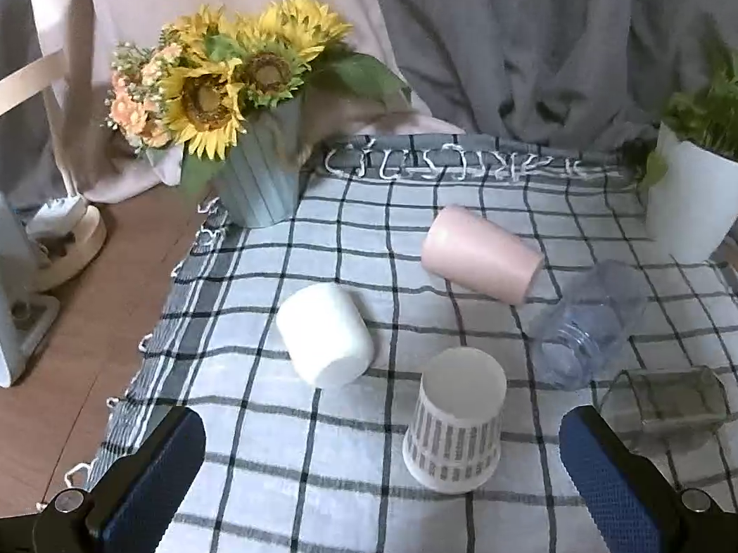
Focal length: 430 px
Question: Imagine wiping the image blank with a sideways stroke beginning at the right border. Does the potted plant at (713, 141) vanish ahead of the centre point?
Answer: yes

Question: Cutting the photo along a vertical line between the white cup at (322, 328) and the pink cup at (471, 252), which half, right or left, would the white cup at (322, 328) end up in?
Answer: left

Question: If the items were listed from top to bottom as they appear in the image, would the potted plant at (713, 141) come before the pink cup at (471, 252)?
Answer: yes

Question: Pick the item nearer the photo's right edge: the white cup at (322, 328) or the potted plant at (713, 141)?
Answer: the potted plant

